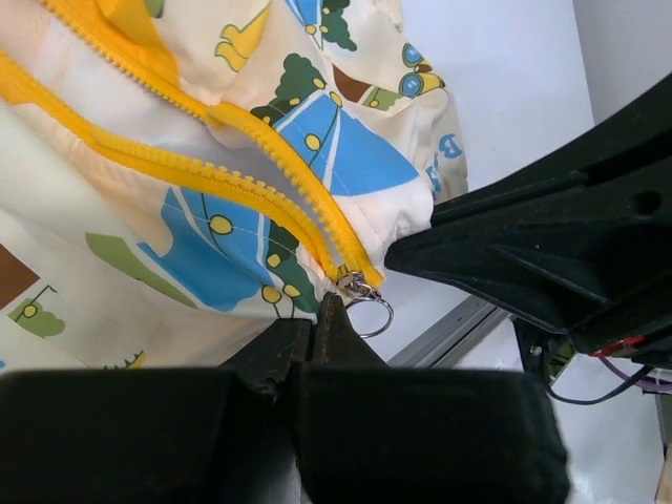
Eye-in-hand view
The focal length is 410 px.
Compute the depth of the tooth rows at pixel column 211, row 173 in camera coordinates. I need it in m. 0.127 m.
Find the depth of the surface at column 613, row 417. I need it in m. 0.604 m.
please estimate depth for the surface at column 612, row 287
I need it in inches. 5.5 in.
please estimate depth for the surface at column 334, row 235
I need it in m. 0.134 m.
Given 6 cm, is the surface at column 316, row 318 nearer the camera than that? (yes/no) No.
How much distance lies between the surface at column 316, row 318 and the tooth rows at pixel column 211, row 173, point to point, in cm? 5.5 cm.
